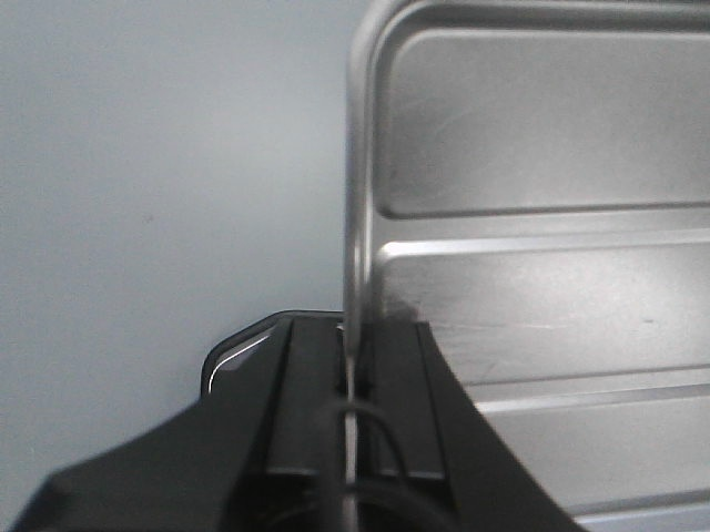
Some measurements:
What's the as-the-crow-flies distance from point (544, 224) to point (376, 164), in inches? 1.8 in
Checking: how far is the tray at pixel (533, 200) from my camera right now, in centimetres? 13.4 cm
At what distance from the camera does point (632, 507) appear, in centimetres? 16.6 cm
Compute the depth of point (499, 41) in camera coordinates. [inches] 4.7 in
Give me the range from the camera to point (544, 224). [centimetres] 13.6 cm
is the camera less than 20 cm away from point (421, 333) Yes
